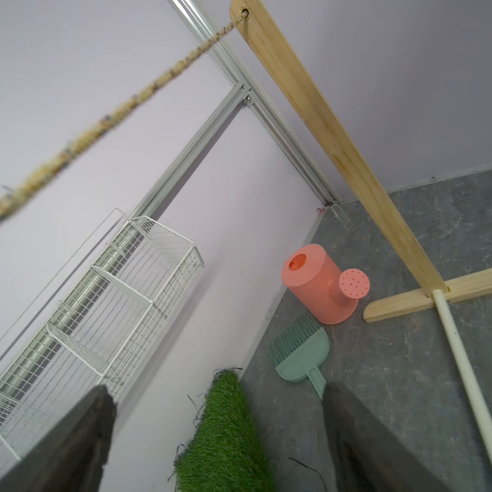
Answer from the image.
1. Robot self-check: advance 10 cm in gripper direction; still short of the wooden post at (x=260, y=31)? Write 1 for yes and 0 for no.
1
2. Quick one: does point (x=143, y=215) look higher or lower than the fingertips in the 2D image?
Point (x=143, y=215) is higher in the 2D image.
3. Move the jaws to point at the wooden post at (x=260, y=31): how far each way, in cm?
Adjust 4.3 cm to the right and 13.4 cm up.
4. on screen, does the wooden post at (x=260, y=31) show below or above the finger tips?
In the photo, the wooden post at (x=260, y=31) is above the finger tips.
